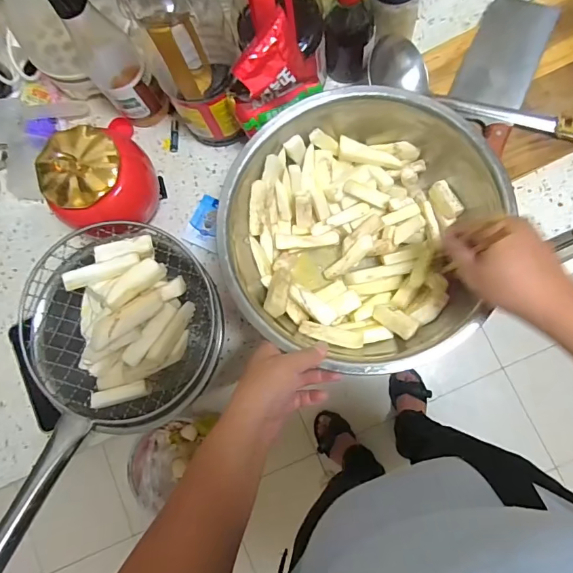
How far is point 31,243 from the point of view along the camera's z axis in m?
0.61

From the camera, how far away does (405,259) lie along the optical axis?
483mm

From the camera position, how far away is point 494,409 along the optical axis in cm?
126.3

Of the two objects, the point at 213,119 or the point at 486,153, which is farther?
the point at 213,119

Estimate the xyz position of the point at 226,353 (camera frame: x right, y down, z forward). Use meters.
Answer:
(-0.074, 0.085, 0.531)

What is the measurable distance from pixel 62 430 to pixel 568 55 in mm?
734

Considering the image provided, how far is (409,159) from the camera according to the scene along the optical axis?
49.3cm

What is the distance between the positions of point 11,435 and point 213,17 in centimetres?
55.3

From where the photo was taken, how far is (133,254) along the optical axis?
17.49 inches

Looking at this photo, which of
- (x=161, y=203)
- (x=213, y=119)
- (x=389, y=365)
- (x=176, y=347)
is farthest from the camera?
(x=161, y=203)

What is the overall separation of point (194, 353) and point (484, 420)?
3.625 feet

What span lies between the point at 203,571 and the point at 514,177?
1.731 feet

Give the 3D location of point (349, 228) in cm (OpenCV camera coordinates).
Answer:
(7.8, -7.1, 51.5)

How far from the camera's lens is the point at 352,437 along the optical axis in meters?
1.22

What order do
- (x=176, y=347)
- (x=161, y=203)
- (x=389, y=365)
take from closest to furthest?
(x=389, y=365)
(x=176, y=347)
(x=161, y=203)

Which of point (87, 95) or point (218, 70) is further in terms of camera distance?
point (87, 95)

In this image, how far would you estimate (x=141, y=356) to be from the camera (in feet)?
1.44

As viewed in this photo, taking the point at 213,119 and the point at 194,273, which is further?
the point at 213,119

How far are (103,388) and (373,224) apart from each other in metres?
0.36

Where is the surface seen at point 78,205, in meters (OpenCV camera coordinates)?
(-0.228, -0.089, 0.476)

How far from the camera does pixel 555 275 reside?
327 millimetres

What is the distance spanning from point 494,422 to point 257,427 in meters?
1.17

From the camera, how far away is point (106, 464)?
1.35 m
